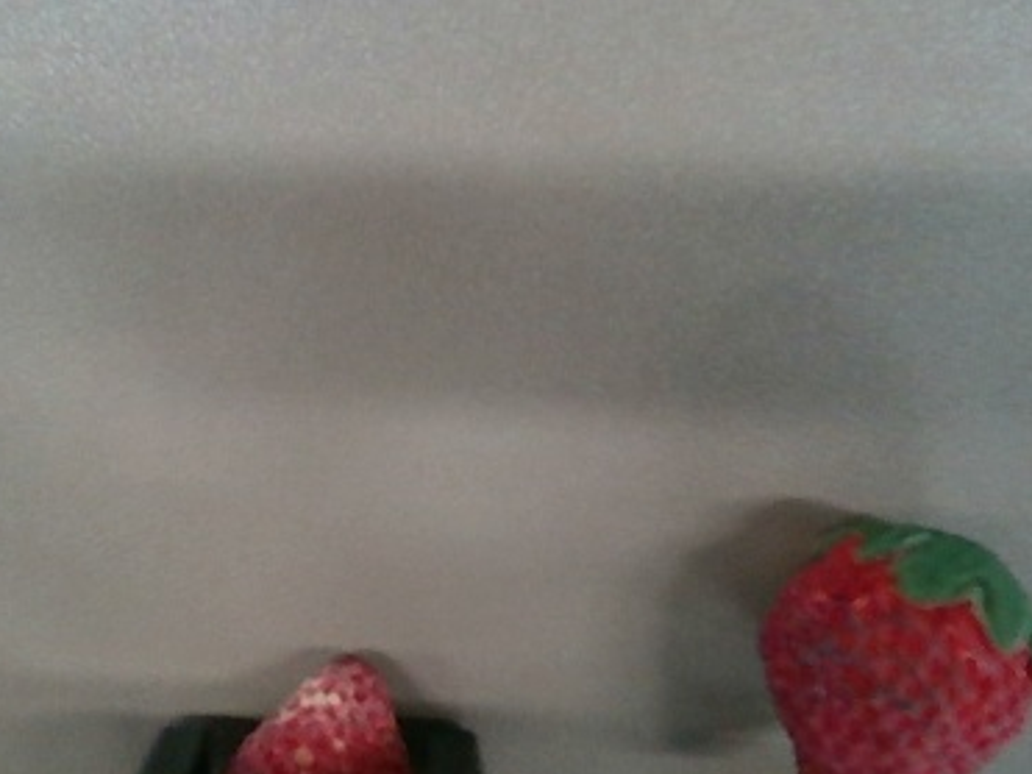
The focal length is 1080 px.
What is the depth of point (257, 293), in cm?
14.1
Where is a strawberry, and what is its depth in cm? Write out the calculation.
Location: (902, 650)
Edge pixels: (796, 761), (997, 560)
Apparent size = √((997 − 796)² + (761 − 560)²) = 284 px
Real size ≈ 3.5 cm
Distance from the camera = focal length × real size ÷ apparent size = 1080 × 3.5 ÷ 284 = 13.3 cm
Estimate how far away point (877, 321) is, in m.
0.14
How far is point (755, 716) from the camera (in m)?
0.16
